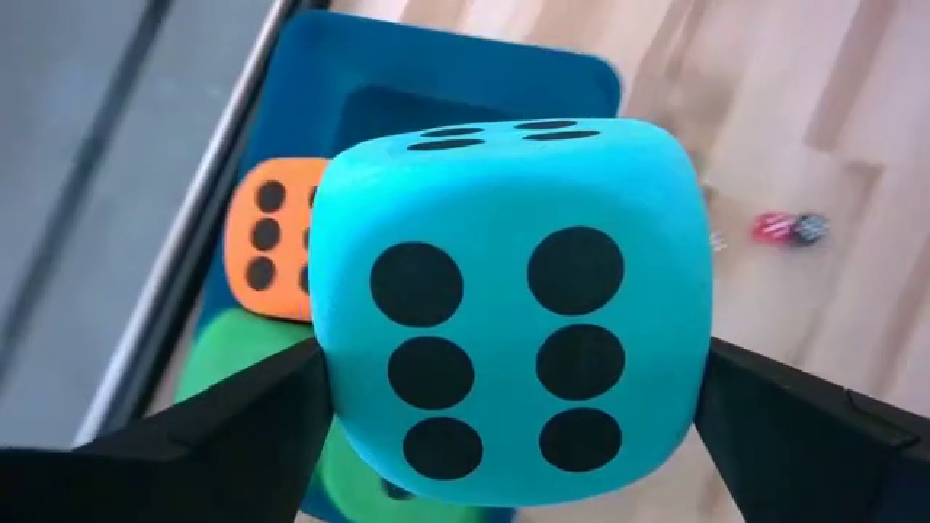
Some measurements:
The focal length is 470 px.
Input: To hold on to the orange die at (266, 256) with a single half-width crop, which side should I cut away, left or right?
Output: right
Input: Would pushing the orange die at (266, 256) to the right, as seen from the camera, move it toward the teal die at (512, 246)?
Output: yes
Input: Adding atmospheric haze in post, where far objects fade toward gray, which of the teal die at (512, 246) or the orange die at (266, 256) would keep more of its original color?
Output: the teal die
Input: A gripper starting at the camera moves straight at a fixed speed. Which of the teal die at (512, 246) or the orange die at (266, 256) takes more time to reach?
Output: the orange die
